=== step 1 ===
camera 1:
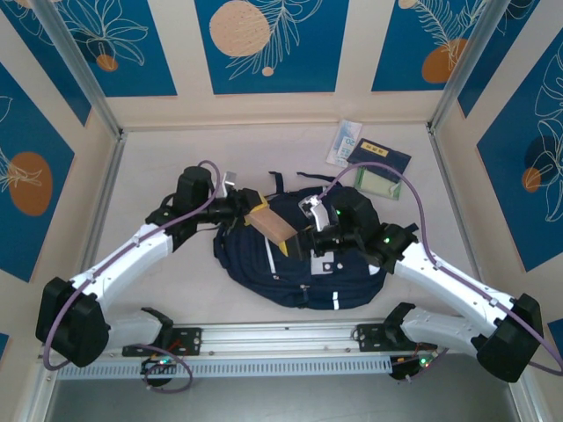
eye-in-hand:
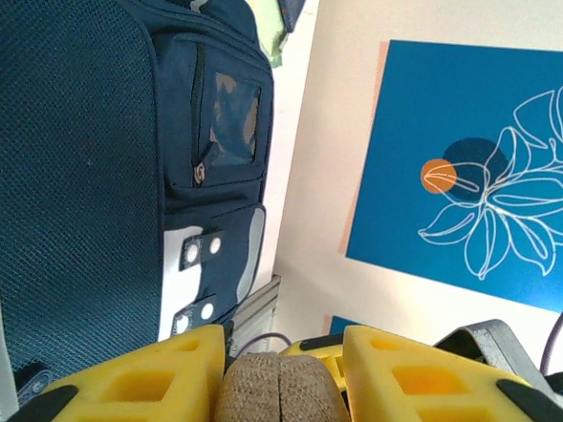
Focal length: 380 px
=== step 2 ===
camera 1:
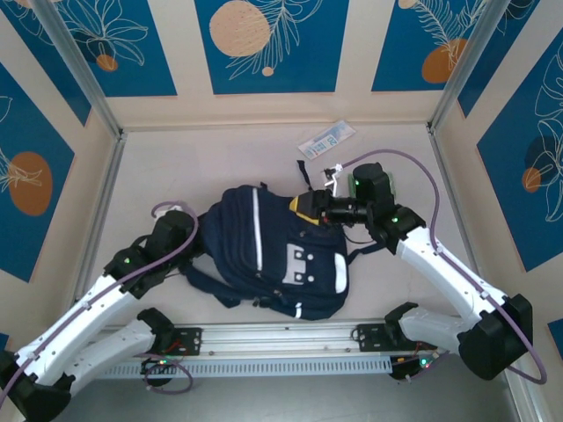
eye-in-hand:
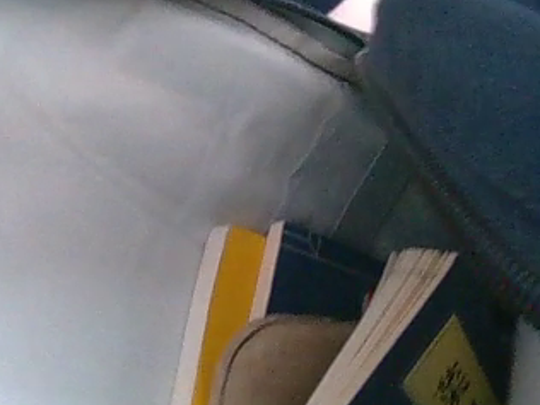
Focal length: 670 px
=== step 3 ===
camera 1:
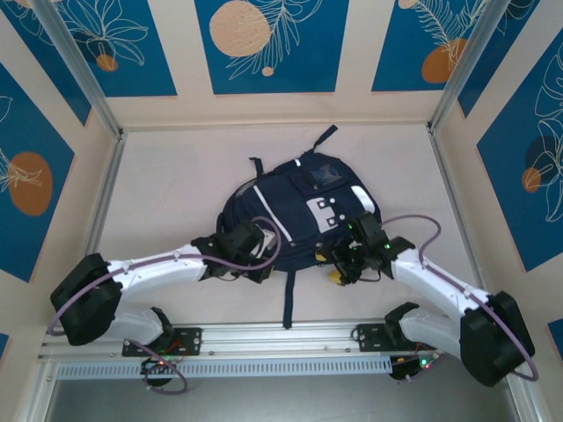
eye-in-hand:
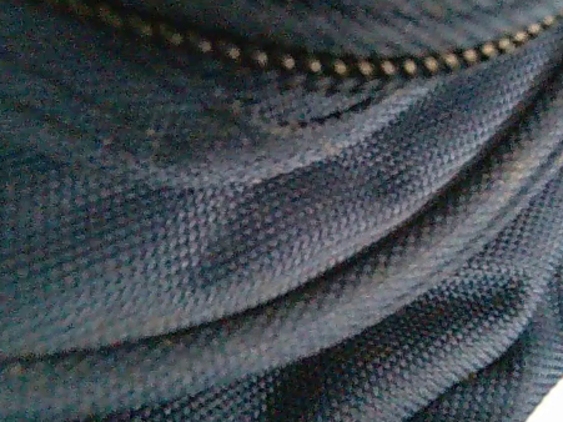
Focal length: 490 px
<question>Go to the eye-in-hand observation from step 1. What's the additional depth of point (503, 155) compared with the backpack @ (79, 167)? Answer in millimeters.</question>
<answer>by 455 millimetres</answer>
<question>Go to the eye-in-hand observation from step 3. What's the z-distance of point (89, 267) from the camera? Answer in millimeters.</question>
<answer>Depth: 69 millimetres.</answer>
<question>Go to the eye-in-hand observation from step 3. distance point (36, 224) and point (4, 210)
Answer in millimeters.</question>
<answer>Around 5 millimetres.</answer>
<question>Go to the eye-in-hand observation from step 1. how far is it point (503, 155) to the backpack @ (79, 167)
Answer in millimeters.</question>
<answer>About 662 millimetres.</answer>
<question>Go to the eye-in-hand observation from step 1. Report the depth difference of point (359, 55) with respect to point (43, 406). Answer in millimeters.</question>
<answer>Depth difference is 642 millimetres.</answer>
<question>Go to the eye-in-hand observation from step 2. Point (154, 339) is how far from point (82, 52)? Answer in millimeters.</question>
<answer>That's roughly 118 millimetres.</answer>
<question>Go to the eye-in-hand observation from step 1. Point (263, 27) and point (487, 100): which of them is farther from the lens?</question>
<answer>Point (487, 100), I'd say.</answer>
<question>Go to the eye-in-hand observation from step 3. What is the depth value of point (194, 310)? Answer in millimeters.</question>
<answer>71 millimetres, roughly.</answer>
